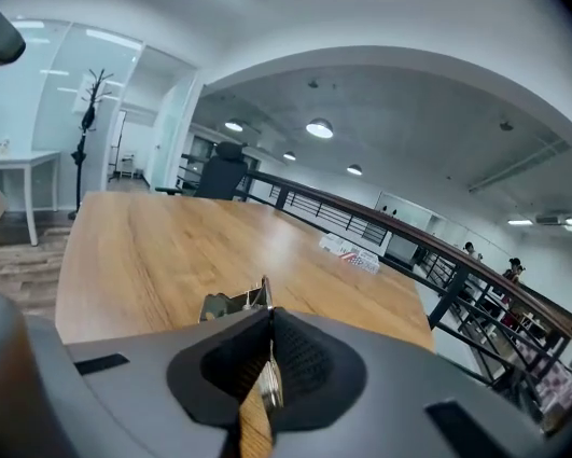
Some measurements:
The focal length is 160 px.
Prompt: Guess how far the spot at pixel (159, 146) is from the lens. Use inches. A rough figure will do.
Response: 107 inches

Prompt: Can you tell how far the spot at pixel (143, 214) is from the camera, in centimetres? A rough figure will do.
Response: 40 centimetres

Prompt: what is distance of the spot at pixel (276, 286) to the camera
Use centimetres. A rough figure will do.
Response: 34 centimetres

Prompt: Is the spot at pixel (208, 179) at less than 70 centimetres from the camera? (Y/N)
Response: N

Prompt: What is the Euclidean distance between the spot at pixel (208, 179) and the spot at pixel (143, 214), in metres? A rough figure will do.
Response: 1.18 metres

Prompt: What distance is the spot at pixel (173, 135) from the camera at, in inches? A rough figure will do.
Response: 88 inches

